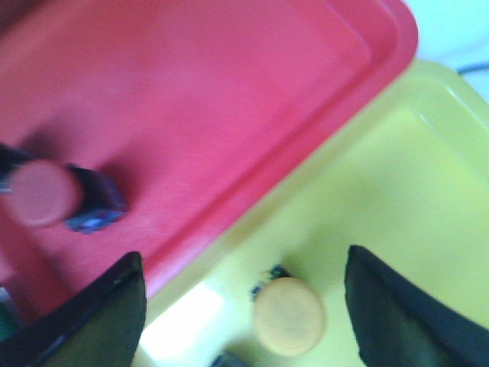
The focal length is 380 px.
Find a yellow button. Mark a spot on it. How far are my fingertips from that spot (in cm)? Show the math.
Where the fingertips would meet: pixel (251, 278), depth ≈ 11.7 cm
Yellow button: pixel (289, 309), depth ≈ 19.0 cm
Forward = object depth - fingertip depth = 19.0 - 11.7 = 7.3 cm
Right of the fingertips ≈ 2.1 cm
Down from the fingertips ≈ 3.6 cm
Total distance = √(forward² + right² + down²) = √(7.3² + 2.1² + 3.6²) = 8.4 cm
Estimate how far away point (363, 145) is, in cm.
27.0
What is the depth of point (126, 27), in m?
0.293
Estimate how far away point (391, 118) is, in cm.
27.2
